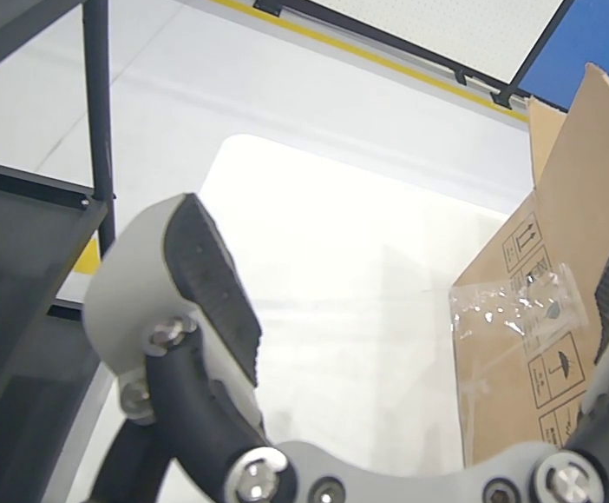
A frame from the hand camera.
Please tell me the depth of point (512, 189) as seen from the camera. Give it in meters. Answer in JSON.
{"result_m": 1.82}
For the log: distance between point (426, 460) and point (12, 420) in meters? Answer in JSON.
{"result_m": 0.61}
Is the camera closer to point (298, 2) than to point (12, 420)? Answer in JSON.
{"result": false}
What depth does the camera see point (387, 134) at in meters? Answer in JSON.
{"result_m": 1.79}
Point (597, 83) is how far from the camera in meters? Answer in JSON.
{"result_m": 0.23}
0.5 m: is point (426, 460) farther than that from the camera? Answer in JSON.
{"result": false}
